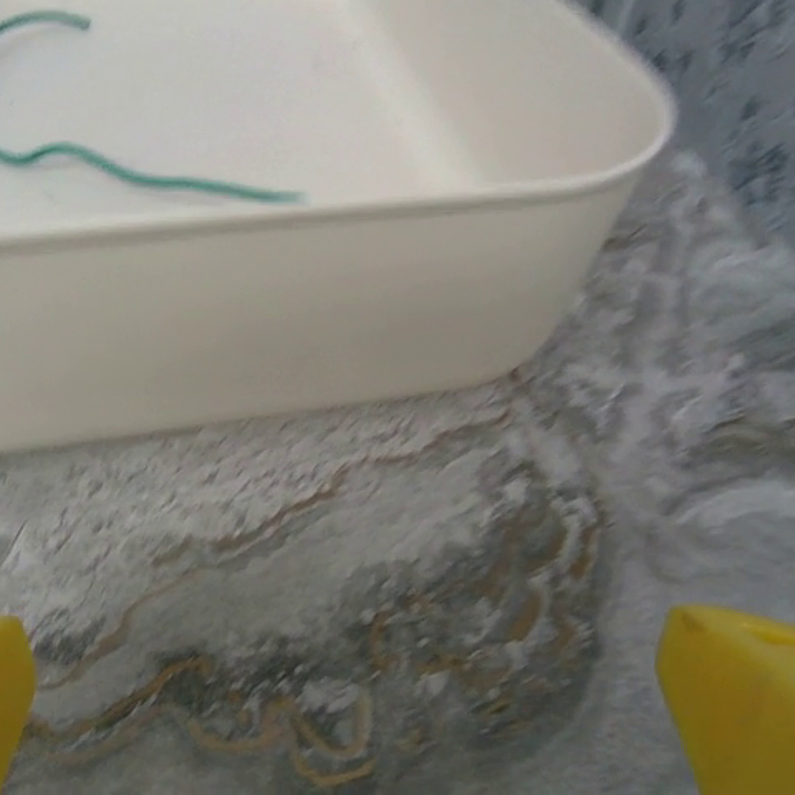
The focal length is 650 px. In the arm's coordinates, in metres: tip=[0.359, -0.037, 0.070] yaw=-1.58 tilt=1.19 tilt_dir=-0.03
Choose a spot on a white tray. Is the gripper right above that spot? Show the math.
White tray: pixel (222, 332)
Where the gripper would land: (333, 743)
Offset right in the picture ≈ -0.025 m
Offset up in the picture ≈ 0.070 m
Picture right, in the arm's axes = (cos(yaw), sin(yaw)) = (cos(-1.58), sin(-1.58)) = (-0.009, -1.000)
Picture up, in the arm's axes = (-sin(yaw), cos(yaw)) = (1.000, -0.009)
Move = offset right * picture right + offset up * picture up = -0.025 * (-0.009, -1.000) + 0.070 * (1.000, -0.009) = (0.070, 0.024) m
Target = tip + move = (0.359, -0.037) + (0.070, 0.024) = (0.429, -0.013) m
Length of the move = sqrt(0.070^2 + 0.024^2) = 0.074 m
Lined up (within 0.02 m)? 0.074 >= 0.02, so no
